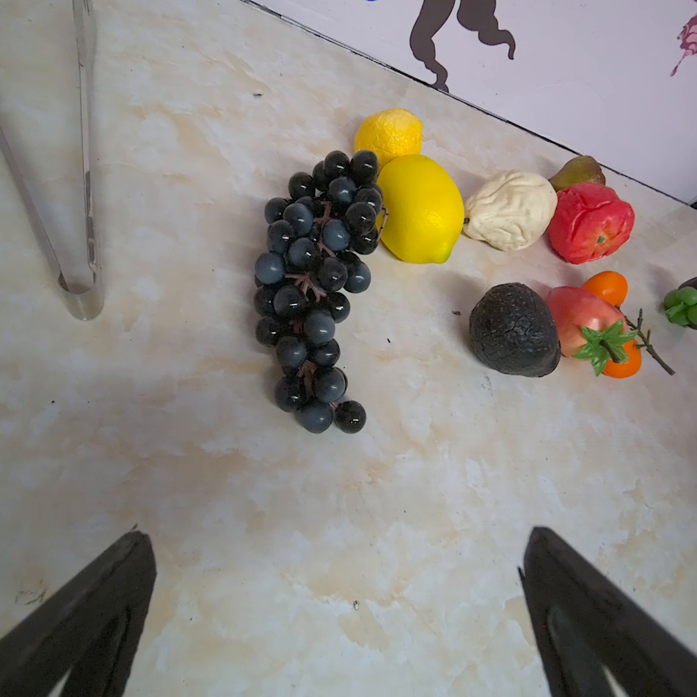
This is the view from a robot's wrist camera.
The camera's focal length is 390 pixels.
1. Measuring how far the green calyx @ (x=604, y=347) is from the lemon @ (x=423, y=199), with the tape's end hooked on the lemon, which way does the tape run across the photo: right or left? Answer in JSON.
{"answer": "right"}
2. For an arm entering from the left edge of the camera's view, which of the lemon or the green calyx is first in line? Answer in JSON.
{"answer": "the lemon"}
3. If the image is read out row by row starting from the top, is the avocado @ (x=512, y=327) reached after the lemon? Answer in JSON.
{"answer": "yes"}
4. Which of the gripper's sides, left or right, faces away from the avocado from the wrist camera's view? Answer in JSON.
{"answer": "left"}
